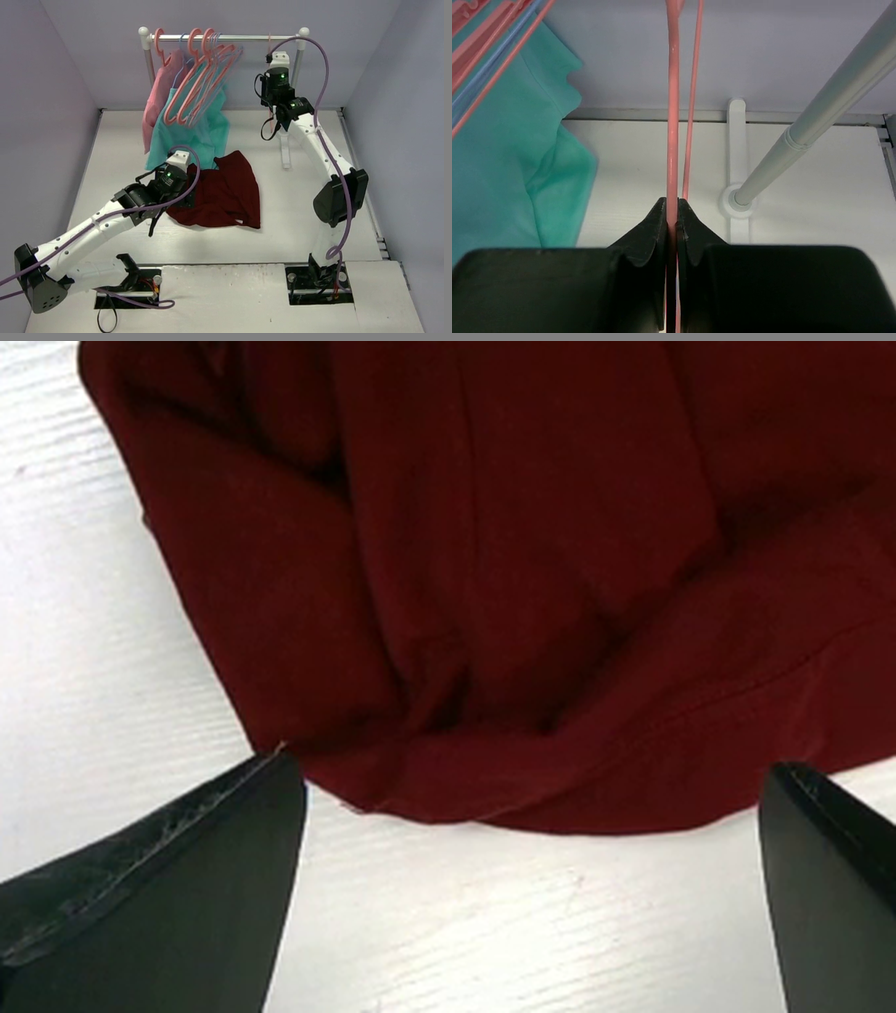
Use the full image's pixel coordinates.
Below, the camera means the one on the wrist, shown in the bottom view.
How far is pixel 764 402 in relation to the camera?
0.870 ft

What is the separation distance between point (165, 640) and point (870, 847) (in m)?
0.256

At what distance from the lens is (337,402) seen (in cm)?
24.9

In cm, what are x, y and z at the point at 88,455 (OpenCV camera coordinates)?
(-10.6, -6.6, 31.9)

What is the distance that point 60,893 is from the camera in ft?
0.323

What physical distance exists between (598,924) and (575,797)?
0.059 meters

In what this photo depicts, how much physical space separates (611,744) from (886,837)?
0.157 meters

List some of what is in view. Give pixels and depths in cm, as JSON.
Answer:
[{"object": "t-shirt", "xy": [786, 407], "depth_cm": 26.7}]

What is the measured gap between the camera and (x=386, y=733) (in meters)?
0.292

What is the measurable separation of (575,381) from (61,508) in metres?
0.166

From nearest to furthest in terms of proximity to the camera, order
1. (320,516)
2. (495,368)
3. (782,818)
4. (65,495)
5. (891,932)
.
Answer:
(891,932) → (782,818) → (495,368) → (320,516) → (65,495)

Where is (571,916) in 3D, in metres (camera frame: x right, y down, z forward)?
(0.039, 0.075, 0.322)

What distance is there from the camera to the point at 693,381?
0.258 m

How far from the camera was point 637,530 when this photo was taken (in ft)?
0.840

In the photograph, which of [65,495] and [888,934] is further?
[65,495]

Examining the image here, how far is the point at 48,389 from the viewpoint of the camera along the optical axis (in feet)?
1.043

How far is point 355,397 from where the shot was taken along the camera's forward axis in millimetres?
245

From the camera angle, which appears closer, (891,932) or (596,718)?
(891,932)
